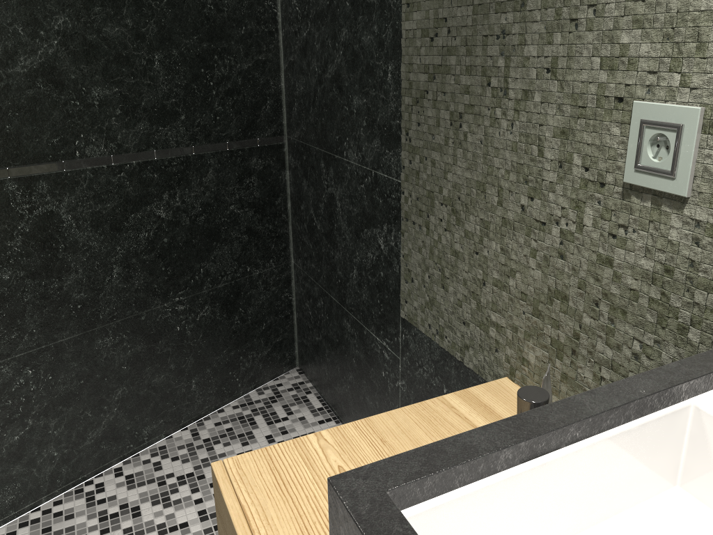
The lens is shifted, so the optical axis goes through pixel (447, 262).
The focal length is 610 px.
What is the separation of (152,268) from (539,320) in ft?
4.94

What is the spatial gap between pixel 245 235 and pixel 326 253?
392 mm

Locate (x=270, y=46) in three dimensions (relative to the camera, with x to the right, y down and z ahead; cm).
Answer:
(-69, -84, 237)

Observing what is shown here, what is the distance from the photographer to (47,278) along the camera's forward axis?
184cm

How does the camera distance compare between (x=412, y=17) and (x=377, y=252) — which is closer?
(x=412, y=17)

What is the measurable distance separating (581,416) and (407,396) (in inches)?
49.6

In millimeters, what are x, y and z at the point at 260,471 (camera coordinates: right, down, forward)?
(-320, 357, 1040)

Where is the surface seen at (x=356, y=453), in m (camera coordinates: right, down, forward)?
(-0.16, 0.34, 1.09)

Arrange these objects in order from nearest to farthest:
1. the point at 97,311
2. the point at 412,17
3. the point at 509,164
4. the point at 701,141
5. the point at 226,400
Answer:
the point at 701,141
the point at 509,164
the point at 412,17
the point at 97,311
the point at 226,400

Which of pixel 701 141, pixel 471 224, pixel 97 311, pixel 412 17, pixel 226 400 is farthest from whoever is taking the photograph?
pixel 226 400

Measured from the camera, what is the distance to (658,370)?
0.76m

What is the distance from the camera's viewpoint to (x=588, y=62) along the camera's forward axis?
1.03 m

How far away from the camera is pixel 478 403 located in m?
1.27

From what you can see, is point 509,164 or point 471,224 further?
point 471,224

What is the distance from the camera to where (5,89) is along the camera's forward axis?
1646 mm

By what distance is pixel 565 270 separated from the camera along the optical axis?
1158mm

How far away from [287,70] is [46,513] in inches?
68.6

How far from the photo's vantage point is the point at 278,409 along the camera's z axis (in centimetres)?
253

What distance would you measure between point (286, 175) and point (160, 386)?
0.97m

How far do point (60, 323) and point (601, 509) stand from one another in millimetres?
1828

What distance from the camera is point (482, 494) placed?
588 mm

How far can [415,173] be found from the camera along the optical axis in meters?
1.61
